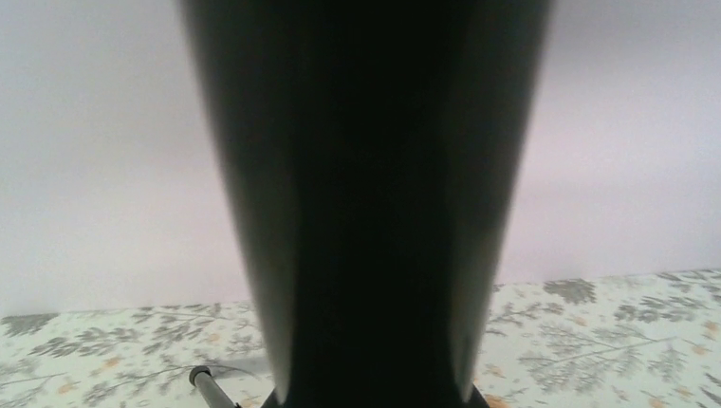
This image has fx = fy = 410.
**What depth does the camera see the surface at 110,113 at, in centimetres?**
33.2 cm

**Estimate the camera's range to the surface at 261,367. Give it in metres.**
0.391 m

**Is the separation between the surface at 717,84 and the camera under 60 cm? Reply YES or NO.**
YES

